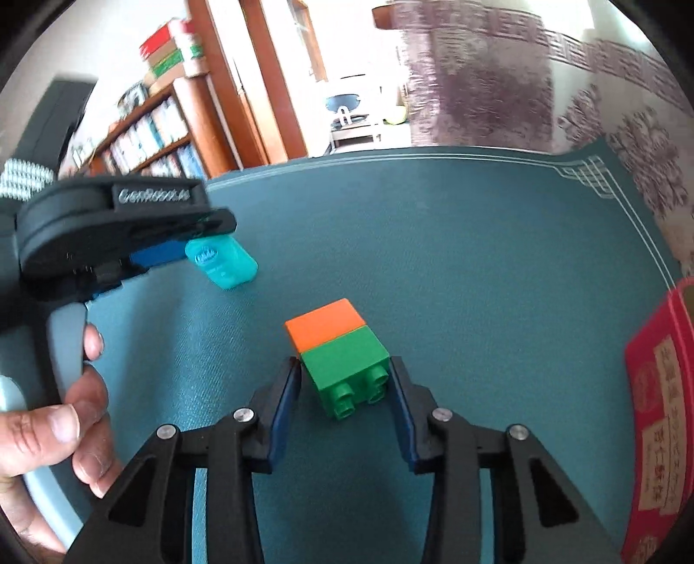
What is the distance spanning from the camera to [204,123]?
845mm

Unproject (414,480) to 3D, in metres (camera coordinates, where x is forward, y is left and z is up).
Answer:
(0.093, -0.031, -0.080)

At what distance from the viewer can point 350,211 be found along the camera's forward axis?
0.228 metres

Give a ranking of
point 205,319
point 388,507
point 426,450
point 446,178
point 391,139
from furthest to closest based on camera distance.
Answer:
point 391,139 → point 446,178 → point 205,319 → point 388,507 → point 426,450

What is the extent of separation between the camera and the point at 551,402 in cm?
9.4

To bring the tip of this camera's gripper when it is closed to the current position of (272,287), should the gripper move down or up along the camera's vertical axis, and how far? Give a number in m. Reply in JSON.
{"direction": "up", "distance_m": 0.043}

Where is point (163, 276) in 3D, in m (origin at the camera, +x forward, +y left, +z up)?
(0.242, 0.194, 0.023)

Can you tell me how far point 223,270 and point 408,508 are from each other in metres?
0.184

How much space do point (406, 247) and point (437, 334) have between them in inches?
2.86

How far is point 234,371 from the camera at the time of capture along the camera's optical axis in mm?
149

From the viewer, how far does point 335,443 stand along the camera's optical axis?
11.2 cm

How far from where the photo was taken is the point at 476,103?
9.52 inches

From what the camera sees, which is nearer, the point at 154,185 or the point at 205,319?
the point at 154,185

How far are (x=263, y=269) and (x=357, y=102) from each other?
2.853 meters

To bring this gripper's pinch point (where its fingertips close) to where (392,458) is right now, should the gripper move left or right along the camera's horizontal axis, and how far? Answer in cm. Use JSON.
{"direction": "right", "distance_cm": 2.1}

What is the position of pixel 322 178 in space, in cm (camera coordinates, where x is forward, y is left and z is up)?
(28.6, 2.4, 13.7)

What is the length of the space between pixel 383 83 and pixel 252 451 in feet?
15.090

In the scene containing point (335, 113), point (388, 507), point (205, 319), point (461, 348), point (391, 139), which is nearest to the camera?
point (388, 507)

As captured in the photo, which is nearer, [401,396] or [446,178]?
[401,396]

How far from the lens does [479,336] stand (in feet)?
0.422

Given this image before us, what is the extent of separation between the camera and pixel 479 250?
16.6 centimetres

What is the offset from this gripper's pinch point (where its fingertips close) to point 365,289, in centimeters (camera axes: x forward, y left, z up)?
(3.8, -1.3, 4.1)

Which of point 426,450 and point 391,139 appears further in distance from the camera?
point 391,139

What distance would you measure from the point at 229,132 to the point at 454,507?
4.469 feet

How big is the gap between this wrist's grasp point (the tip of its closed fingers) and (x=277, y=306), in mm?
71

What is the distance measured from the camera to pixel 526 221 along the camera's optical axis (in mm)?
174

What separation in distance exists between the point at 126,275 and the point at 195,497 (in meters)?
0.145
